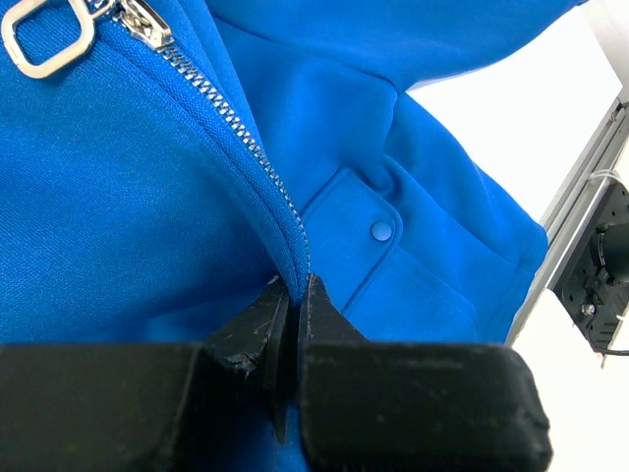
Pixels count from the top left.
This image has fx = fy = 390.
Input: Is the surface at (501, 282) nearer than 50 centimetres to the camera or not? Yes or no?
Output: Yes.
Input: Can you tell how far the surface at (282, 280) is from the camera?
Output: Around 13.0 centimetres.
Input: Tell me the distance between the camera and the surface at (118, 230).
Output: Around 13.1 centimetres.
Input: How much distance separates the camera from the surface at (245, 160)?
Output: Around 11.0 centimetres.
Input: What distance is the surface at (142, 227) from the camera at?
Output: Around 13.2 centimetres.
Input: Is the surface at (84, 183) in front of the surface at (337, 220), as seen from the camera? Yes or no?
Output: Yes.
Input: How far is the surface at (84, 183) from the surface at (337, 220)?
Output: Around 17.4 centimetres.
